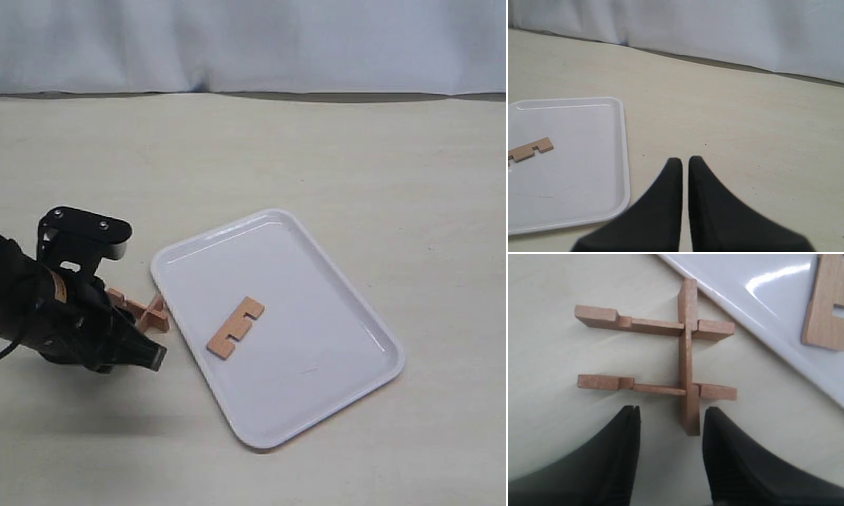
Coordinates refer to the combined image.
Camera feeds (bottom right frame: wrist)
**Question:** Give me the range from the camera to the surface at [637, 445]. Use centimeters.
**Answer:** 11.2 cm

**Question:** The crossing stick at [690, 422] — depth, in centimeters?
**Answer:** 11.9 cm

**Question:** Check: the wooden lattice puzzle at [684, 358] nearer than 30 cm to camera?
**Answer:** Yep

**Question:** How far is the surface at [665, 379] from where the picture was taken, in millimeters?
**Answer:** 144 mm

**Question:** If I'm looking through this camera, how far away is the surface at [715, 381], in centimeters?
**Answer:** 14.6 cm

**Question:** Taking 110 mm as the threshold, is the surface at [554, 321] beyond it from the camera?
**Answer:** Yep

